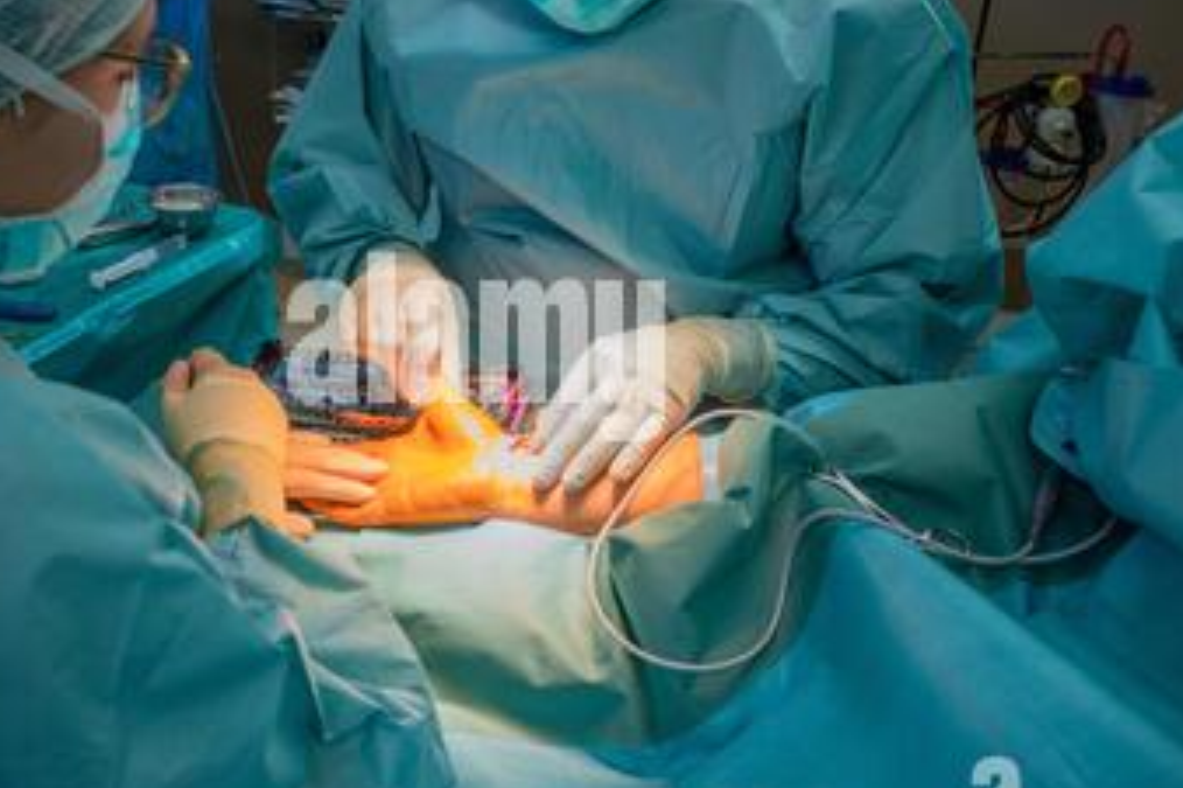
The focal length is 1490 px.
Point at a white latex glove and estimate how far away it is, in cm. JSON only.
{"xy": [645, 397], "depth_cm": 113.0}
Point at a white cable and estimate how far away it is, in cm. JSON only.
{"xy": [796, 537], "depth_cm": 98.0}
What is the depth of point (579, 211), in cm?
133.2
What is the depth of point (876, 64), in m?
1.212
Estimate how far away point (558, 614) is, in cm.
98.1
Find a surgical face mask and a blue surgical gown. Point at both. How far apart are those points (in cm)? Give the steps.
Surgical face mask: at (64, 222), depth ≈ 94.0 cm
Blue surgical gown: at (670, 141), depth ≈ 127.8 cm
Difference in the image plane ≈ 44.0 cm
Depth difference = 127.8 - 94.0 = 33.8 cm
Distance = sqrt(difference in the image plane^2 + depth difference^2) = sqrt(44.0^2 + 33.8^2) = 55.5 cm
